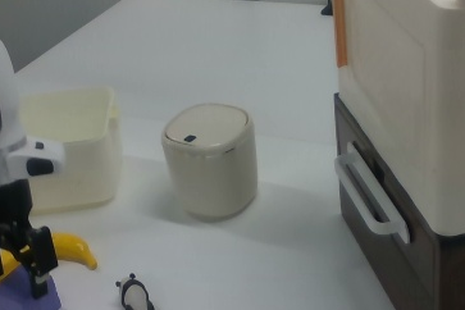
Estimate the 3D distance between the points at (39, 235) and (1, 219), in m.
0.050
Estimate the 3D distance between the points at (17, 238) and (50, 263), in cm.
5.2
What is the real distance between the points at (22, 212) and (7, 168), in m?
0.070
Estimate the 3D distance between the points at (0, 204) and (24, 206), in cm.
3.5
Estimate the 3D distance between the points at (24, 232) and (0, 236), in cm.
3.6
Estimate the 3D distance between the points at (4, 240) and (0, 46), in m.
0.250
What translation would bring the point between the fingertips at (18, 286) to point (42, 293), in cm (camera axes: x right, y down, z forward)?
4.2, 0.5, -3.7
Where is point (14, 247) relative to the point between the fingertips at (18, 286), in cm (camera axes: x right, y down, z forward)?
1.1, -5.8, -5.9
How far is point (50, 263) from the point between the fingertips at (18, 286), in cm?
8.9
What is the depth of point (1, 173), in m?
0.946
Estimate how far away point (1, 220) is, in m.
0.976
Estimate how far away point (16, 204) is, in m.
0.978
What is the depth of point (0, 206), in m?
0.968
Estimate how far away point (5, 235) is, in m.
1.000
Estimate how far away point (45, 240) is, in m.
0.987
